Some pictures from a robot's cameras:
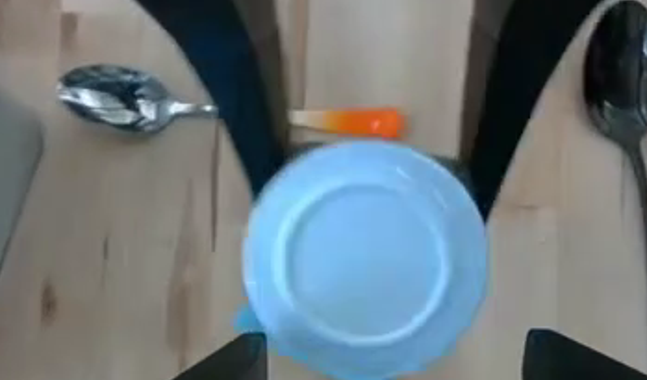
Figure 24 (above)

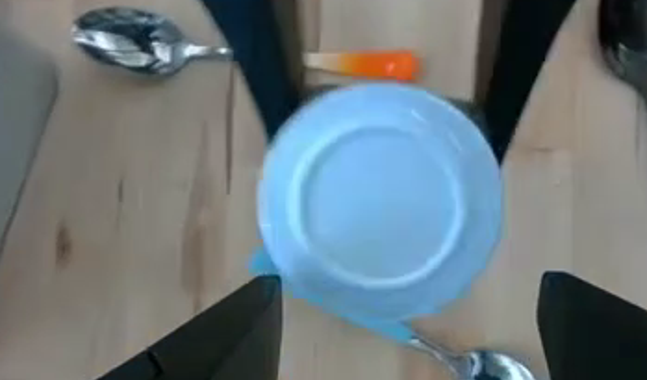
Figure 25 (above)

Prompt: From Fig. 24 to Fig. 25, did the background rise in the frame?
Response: yes

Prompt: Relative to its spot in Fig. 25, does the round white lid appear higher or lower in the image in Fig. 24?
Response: lower

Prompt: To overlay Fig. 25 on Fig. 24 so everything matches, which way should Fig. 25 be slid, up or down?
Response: down

